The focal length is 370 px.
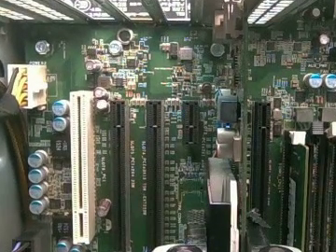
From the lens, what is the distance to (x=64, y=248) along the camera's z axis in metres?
0.226

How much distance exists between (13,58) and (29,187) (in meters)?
0.075

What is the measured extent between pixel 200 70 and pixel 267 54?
40 mm

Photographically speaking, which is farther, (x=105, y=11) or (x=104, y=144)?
(x=104, y=144)

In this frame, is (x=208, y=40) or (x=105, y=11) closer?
(x=105, y=11)

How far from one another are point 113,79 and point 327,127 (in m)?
0.125

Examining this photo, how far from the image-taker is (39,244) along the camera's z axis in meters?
0.213

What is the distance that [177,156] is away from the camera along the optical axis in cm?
21.9

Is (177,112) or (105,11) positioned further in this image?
(177,112)

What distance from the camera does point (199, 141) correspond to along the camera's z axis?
21.7 centimetres

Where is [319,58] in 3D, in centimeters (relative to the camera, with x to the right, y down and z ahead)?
(8.9, -4.0, 20.6)

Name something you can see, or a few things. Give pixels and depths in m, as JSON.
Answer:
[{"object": "gpu", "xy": [222, 234], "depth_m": 0.120}]

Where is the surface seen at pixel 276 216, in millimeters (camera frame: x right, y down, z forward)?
(66, 54, 219)

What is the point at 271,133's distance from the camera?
8.40 inches

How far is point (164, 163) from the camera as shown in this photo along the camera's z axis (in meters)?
0.221

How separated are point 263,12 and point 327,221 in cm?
13.4

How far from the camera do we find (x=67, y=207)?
0.227m

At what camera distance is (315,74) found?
201 millimetres
